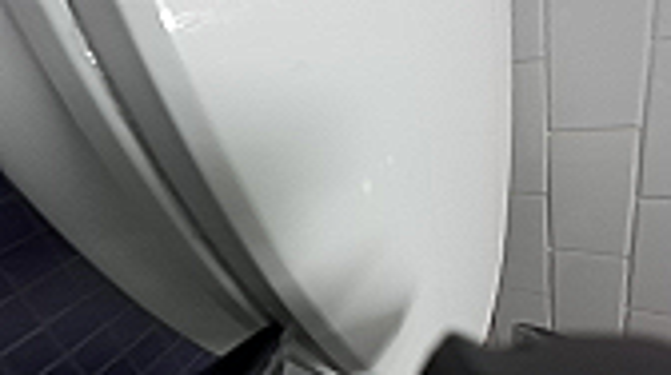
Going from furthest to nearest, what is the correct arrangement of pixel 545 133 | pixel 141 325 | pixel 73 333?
pixel 141 325 → pixel 73 333 → pixel 545 133

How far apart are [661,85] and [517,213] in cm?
19.6

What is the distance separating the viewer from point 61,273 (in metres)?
0.465

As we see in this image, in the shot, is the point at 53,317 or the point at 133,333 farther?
the point at 133,333

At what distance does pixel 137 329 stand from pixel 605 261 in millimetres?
655

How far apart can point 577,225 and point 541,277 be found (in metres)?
0.095

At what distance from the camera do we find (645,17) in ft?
1.061

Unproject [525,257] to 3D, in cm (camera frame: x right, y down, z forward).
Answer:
(26.8, 8.3, 49.2)

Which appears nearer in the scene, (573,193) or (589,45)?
(589,45)

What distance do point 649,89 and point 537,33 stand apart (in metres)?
0.117

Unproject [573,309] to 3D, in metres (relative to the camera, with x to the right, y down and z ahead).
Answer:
(0.332, 0.153, 0.487)

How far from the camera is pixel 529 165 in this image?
1.422 ft

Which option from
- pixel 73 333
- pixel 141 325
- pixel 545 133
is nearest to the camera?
pixel 545 133

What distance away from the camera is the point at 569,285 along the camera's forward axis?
0.474 meters

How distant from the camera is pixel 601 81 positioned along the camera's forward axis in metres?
0.360

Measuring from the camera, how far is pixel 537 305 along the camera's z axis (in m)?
0.515

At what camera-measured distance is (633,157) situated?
0.374 m

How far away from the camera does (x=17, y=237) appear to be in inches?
16.74

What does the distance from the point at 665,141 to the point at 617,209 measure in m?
0.086

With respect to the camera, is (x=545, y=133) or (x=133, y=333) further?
(x=133, y=333)

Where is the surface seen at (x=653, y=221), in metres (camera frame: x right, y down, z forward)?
(0.355, 0.026, 0.391)

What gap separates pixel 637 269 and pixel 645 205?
0.086 meters

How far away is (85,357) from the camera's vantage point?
493mm
